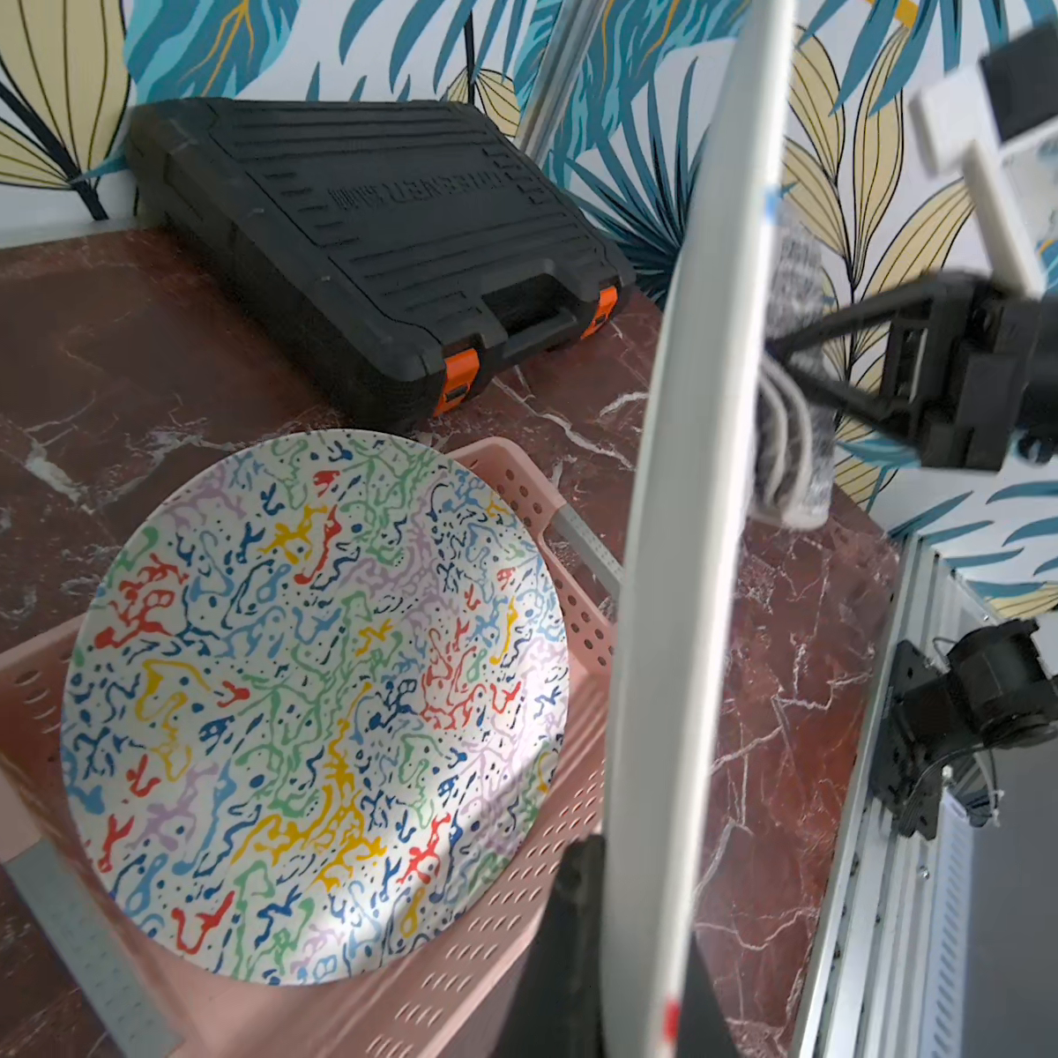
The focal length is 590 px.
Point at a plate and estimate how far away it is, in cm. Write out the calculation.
Location: (320, 677)
Edges: (88, 615), (541, 800)
Size in the image = sqrt((541 - 88)**2 + (800 - 615)**2) = 489 px
Real size ~ 24.7 cm
Depth = focal length * real size / size in the image = 590 * 24.7 / 489 = 29.8 cm
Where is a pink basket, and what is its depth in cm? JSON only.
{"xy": [396, 1011], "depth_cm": 27.6}
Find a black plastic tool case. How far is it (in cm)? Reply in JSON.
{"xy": [384, 229], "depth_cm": 47.6}
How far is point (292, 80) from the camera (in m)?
0.515
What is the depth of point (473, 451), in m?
0.392
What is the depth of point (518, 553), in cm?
39.6
